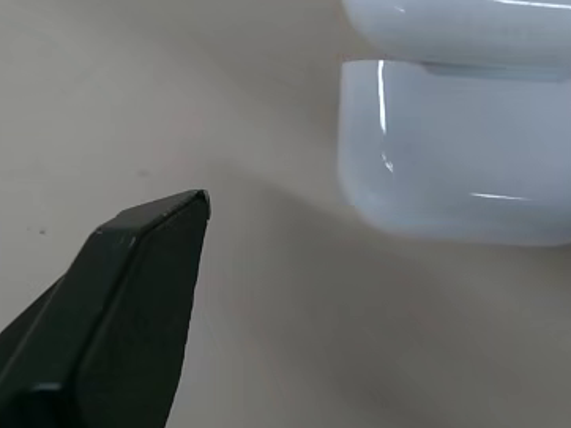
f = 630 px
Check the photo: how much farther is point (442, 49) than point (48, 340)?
0.9 in
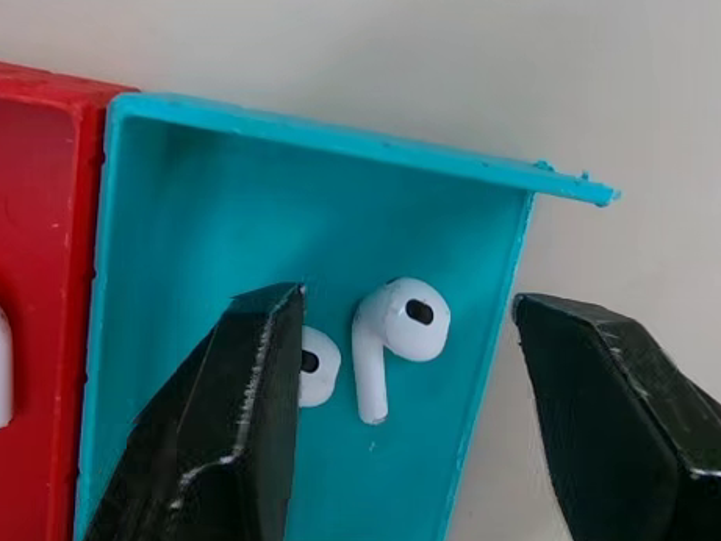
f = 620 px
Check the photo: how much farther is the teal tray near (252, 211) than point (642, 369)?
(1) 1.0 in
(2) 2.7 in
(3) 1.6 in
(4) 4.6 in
3
